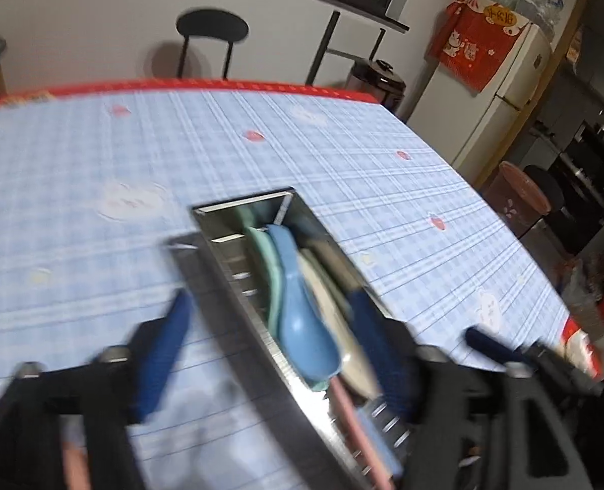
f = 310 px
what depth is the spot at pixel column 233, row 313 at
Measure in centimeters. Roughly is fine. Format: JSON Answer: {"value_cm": 22}
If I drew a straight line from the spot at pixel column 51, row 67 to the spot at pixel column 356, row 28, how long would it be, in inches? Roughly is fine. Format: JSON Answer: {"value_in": 55}
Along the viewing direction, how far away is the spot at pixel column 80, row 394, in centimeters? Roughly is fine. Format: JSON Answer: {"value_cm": 6}
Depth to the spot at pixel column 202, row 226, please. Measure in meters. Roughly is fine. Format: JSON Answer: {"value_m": 0.20}
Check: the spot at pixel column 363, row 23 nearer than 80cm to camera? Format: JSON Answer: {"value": false}
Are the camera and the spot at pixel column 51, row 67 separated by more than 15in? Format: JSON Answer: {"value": true}
